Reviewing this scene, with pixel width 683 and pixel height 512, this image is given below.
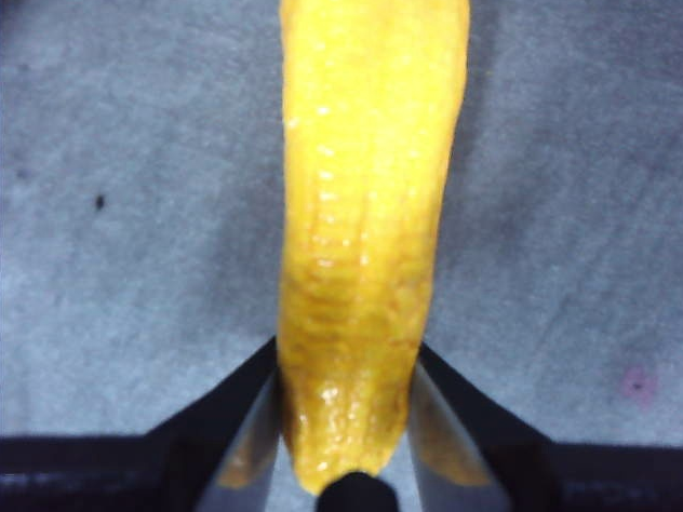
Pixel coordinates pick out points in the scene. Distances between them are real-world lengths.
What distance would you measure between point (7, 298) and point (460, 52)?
0.141 metres

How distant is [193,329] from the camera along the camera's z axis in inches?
5.63

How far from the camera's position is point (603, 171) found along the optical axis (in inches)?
5.22

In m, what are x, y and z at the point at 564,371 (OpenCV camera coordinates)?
(0.064, 0.033, 0.139)

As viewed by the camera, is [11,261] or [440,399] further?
[11,261]

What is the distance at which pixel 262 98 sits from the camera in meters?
0.135

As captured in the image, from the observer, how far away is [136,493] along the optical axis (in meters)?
0.065

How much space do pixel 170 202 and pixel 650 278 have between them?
5.37 inches

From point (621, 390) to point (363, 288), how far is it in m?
0.091

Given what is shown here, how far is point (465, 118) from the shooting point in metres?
0.133

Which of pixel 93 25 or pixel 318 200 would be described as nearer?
pixel 318 200

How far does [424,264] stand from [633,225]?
0.070 meters

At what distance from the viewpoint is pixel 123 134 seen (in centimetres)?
13.8

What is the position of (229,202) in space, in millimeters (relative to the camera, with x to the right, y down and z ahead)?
(-32, -15, 139)

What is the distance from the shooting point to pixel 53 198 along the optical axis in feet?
0.464

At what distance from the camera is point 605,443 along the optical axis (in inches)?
3.26
